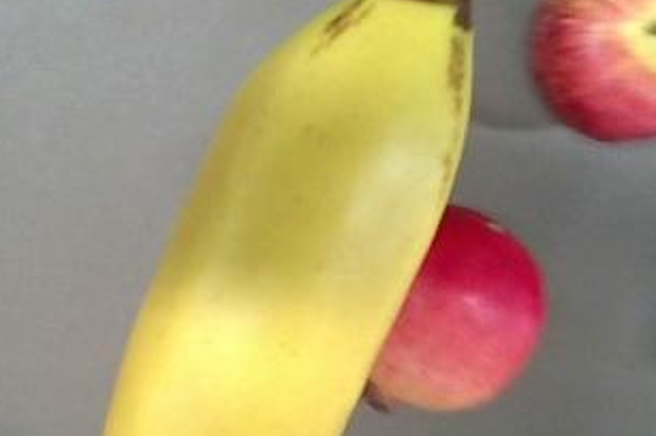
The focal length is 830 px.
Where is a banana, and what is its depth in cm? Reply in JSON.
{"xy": [306, 223], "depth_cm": 11.3}
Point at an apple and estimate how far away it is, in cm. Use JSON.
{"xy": [648, 30], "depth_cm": 27.3}
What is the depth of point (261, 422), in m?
0.121
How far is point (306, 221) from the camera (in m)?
0.113
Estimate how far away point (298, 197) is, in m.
0.113
